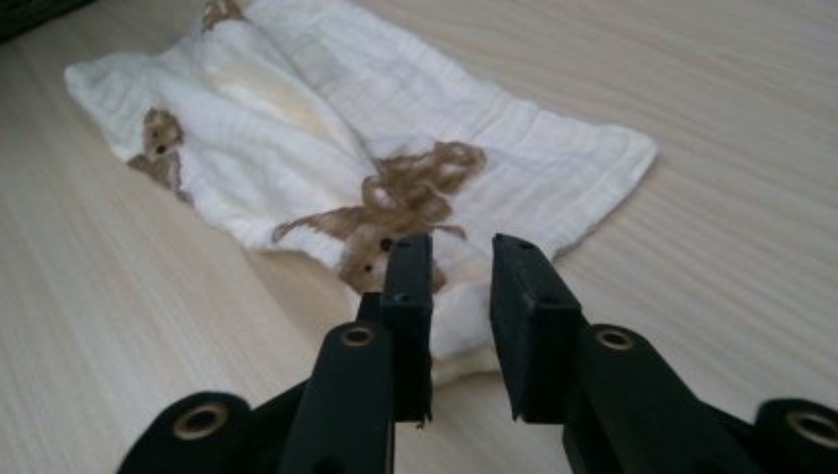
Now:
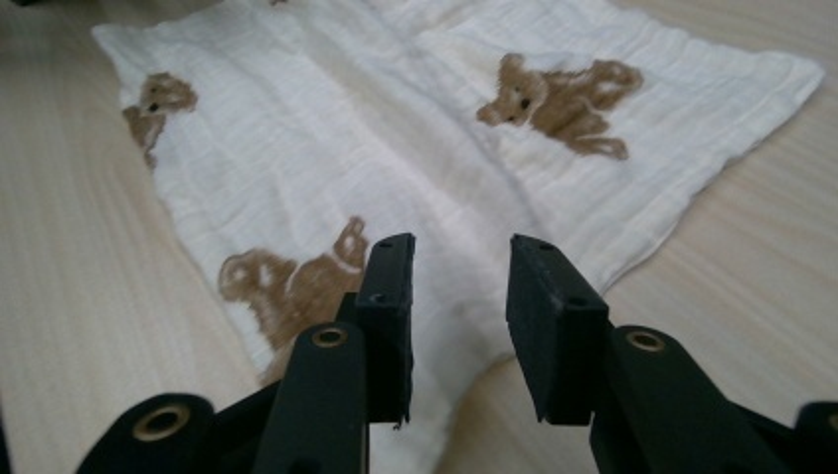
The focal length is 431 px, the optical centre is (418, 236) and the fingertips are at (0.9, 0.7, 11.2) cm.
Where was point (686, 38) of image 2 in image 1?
[536, 111]
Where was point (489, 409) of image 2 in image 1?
out of view
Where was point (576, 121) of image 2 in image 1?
[418, 207]
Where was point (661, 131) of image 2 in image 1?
[502, 216]
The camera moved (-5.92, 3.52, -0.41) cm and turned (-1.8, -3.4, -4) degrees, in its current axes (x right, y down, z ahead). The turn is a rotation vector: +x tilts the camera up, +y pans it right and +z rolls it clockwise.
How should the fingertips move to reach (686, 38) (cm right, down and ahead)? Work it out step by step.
Match in image 1: (536, 111)
Lens distortion: small
Corrected for the turn = (536, 111) rotated by (1.8, 3.4, 4) degrees = (574, 103)
Disparity in x = 574 - 686 = -112 px
Pixels from centre = 574 - 418 = 156 px
Depth = (focal length × move right - pixels from centre × move ahead) / disparity = (431 × (-5.92) - 156 × (-0.41)) / (-112) = (-2551.52 - (-63.96)) / (-112) = -2487.56 / (-112) = 22.2 cm
Right of the camera ≈ 14.0 cm
Down from the camera ≈ -10.3 cm
From the fingertips = (right, down, depth) - fingertips = (14.0, -10.3, 22.2) - (0.9, 0.7, 11.2) = (13.1, -11.0, 11.0) cm
If I closed now, would that point be between the fingertips? no
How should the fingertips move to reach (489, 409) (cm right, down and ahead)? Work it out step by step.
Match in image 1: out of view, so can't triangulate
Depth ≈ 13.5 cm
Right of the camera = (x - centre x) × depth / focal length = (489 - 418) × 13.5 / 431 = 2.2 cm
Down from the camera = (y - centre y) × depth / focal length = (409 - 236) × 13.5 / 431 = 5.4 cm
From the fingertips = (right, down, depth) - fingertips = (2.2, 5.4, 13.5) - (0.9, 0.7, 11.2) = (1.3, 4.7, 2.3) cm
If I closed now, would that point be between the fingertips? no
